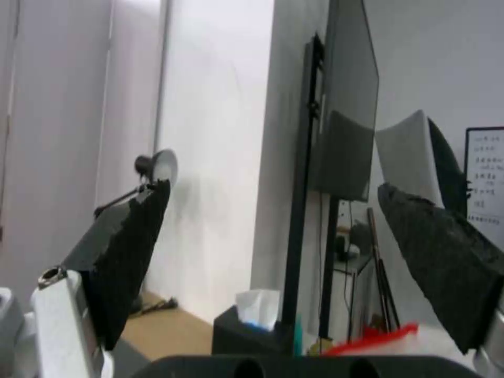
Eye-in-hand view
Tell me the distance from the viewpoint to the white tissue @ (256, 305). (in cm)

72.4 centimetres

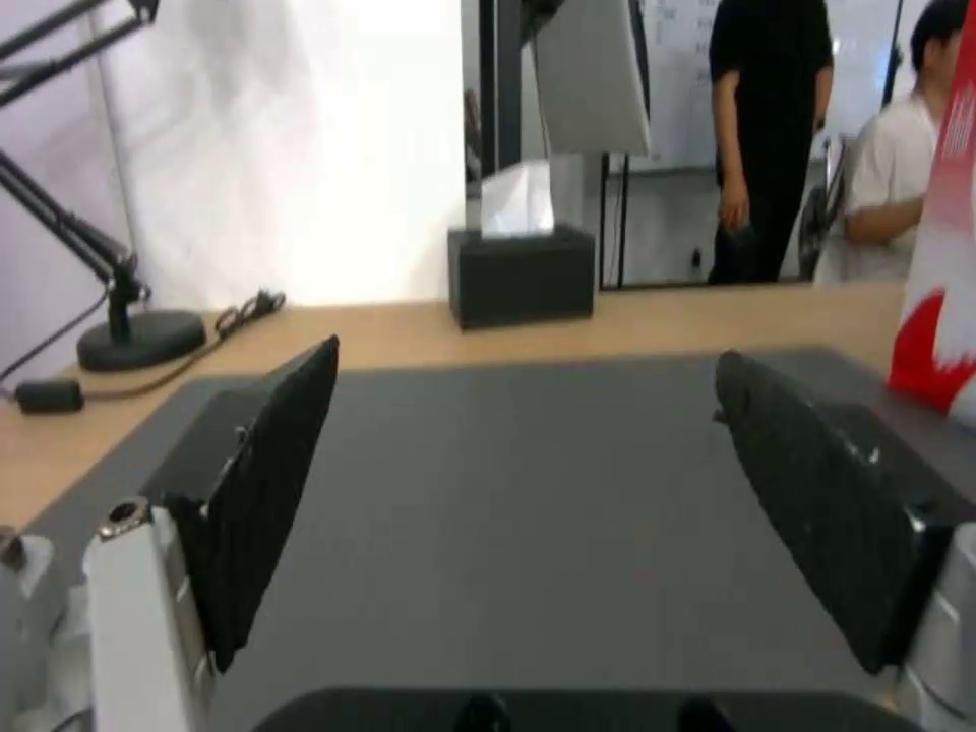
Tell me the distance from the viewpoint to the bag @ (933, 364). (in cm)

46.7 centimetres

